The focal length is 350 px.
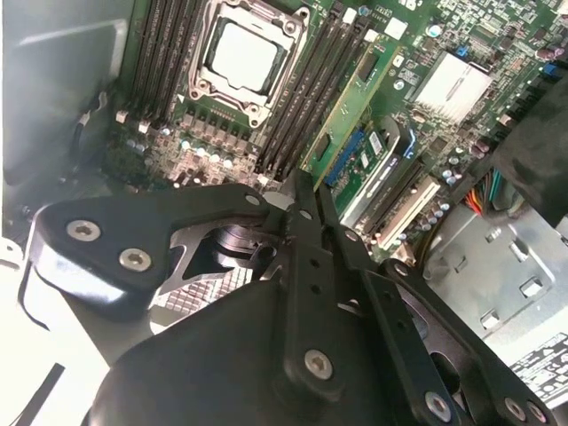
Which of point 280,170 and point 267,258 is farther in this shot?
point 280,170

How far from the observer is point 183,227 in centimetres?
9.2

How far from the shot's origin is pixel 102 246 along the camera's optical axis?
73mm

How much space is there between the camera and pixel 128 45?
282mm

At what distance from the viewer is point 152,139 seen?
1.071ft

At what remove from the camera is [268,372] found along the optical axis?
0.068 m

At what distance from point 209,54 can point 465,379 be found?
0.272 meters

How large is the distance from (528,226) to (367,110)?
0.498ft

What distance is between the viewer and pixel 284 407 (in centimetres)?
6.3

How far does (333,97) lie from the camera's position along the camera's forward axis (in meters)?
0.291

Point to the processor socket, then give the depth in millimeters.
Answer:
[241, 55], 274 millimeters

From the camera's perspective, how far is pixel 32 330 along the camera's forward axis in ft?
0.265

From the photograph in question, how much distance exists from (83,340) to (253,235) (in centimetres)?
5.9

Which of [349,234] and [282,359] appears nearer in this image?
[282,359]

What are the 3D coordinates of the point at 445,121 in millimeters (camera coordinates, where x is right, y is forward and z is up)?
(138, 298, 76)

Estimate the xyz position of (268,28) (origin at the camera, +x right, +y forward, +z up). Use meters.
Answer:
(-0.011, 0.262, 0.136)

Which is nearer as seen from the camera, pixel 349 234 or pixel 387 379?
pixel 387 379

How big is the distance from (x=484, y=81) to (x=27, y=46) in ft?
0.987
